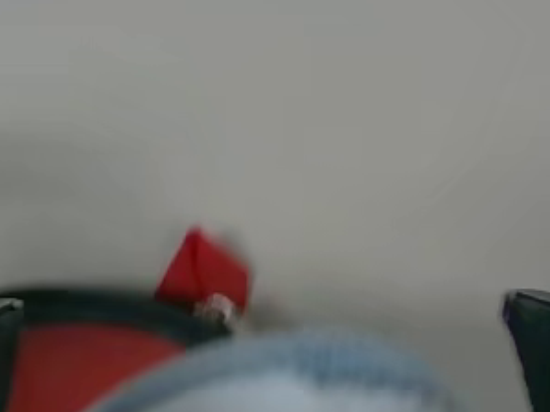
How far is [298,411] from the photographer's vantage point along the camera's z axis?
104 mm

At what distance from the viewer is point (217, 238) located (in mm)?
195

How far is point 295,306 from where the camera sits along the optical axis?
0.18m

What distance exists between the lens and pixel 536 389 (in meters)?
0.10

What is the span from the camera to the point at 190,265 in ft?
0.62

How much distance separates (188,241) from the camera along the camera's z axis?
19.2 centimetres

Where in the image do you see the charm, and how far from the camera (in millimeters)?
(210, 274), 187 millimeters

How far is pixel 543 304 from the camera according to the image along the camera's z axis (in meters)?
0.10

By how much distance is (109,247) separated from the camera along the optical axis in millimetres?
197
